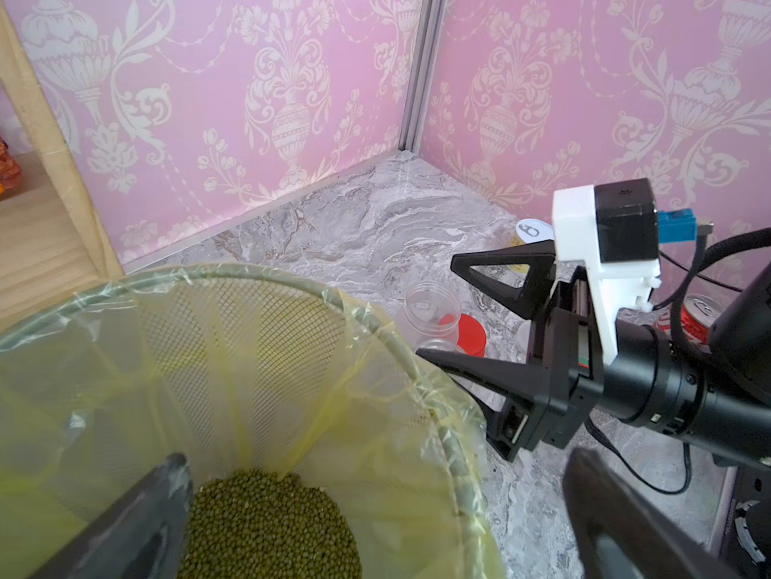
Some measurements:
<question>Give the depth of the red lid relative to the camera.
A. 51.1 centimetres
B. 103.4 centimetres</question>
<answer>A.</answer>
<question>Find the left/right offset of the red lid relative to the tips of the gripper.
A. 12.4 centimetres to the left
B. 12.4 centimetres to the right</question>
<answer>B.</answer>
